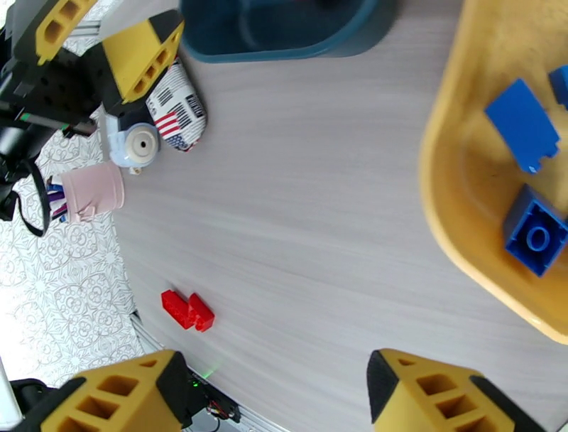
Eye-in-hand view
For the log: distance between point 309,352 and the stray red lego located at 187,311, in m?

0.206 m.

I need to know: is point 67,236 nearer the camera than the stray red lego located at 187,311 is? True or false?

False.

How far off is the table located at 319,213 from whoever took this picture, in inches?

9.4 in.

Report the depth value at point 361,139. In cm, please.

20.0 cm.

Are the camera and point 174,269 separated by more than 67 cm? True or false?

False.

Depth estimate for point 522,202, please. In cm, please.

12.0 cm.

